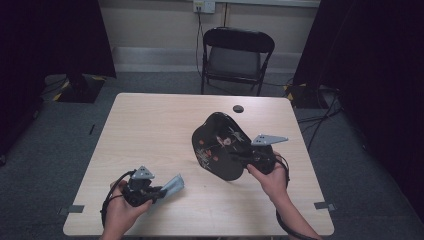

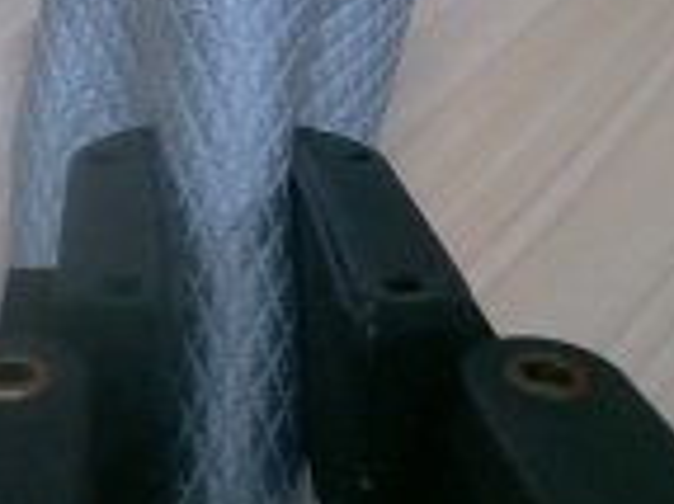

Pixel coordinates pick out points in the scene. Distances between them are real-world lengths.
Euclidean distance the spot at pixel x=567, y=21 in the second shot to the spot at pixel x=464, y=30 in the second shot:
2.2 cm
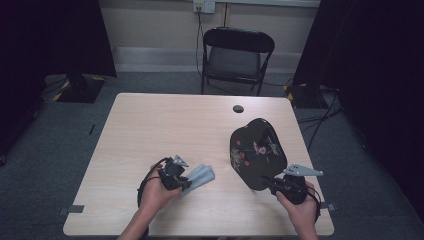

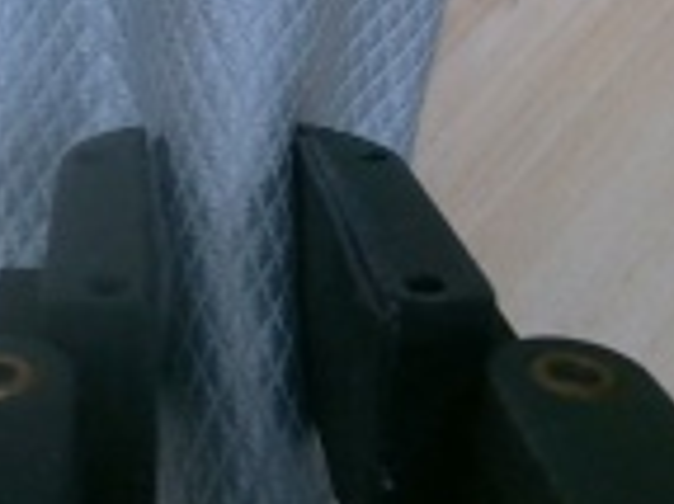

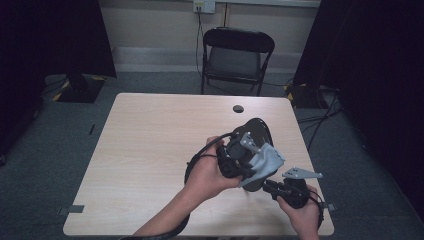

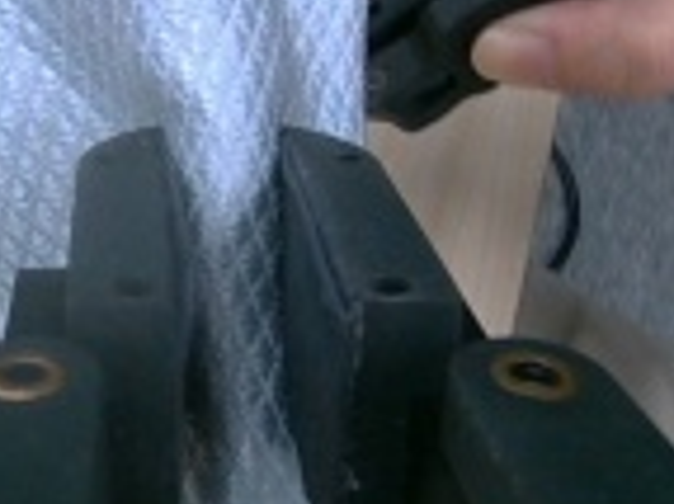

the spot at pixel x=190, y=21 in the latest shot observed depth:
9.0 cm
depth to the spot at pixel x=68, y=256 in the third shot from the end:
7.8 cm
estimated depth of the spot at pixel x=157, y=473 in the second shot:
7.7 cm
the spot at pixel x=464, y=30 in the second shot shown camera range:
18.9 cm
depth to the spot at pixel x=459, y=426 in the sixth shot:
6.9 cm
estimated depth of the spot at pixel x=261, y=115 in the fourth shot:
9.6 cm
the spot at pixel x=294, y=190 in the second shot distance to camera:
9.4 cm
